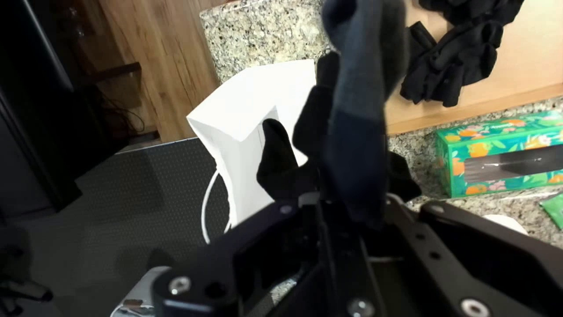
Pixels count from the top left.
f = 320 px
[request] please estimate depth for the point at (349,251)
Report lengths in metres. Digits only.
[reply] 0.091
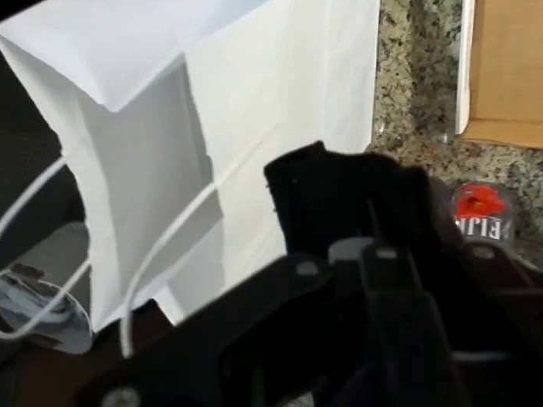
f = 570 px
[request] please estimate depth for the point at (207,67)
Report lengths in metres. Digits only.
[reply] 0.270
